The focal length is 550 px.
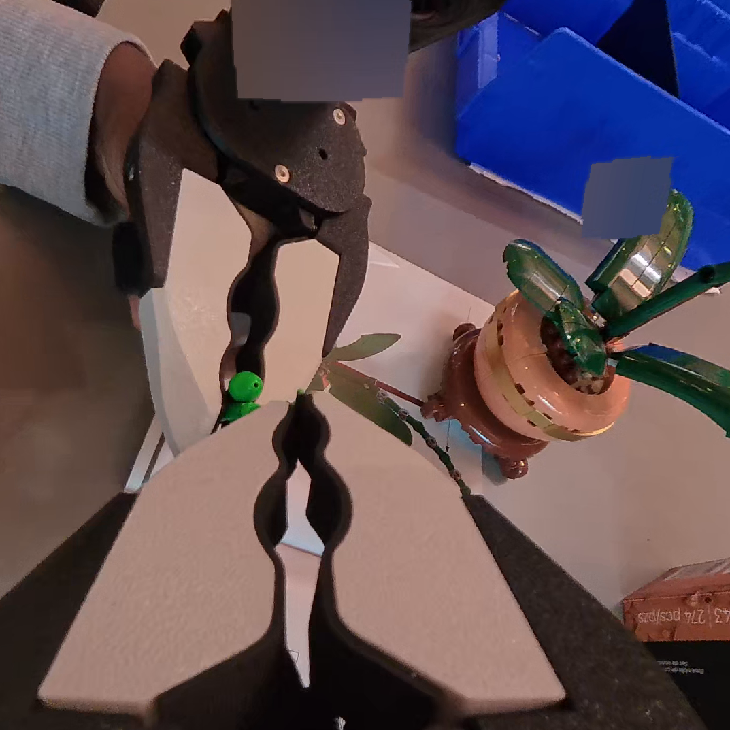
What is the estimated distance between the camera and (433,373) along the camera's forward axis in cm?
33.2

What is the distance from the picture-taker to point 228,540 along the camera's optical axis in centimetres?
8.0

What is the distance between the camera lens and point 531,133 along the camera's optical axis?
1.336ft

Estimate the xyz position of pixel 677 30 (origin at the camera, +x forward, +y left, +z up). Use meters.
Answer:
(0.551, -0.260, 0.274)

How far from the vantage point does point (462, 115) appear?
1.312ft

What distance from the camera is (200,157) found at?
180 mm

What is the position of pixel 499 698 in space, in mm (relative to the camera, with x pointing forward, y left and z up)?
(60, -15, -39)

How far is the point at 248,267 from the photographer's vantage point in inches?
7.24

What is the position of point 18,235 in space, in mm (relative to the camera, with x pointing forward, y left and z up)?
(252, 163, 58)

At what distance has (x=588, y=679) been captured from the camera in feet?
0.209

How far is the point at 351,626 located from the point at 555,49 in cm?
36.7

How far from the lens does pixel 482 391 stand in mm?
290

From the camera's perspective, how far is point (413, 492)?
3.70 inches
